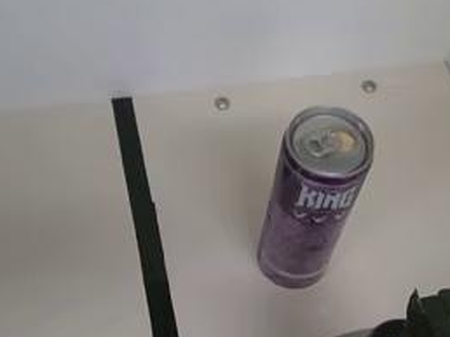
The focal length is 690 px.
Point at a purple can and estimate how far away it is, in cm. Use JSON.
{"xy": [327, 156], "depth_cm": 41.2}
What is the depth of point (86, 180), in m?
0.573
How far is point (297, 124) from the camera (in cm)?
42.1
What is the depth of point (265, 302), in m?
0.532
